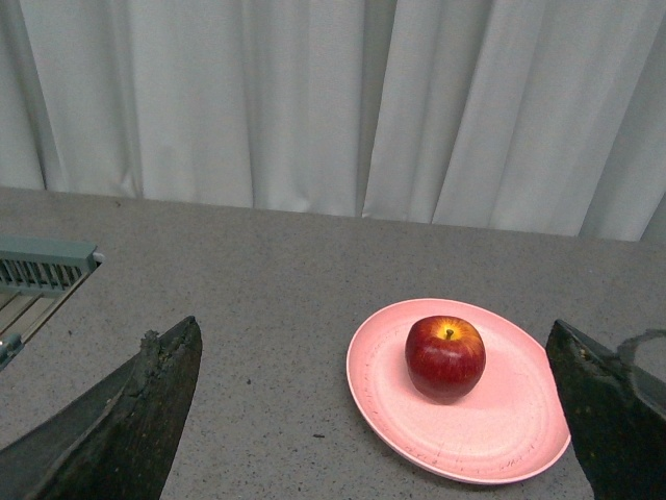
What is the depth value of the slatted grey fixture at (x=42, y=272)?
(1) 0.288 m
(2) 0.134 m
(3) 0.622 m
3
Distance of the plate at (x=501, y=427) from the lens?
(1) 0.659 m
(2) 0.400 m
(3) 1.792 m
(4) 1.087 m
2
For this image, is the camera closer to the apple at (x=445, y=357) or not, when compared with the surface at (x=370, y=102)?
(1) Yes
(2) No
1
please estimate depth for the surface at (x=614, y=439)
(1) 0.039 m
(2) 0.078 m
2
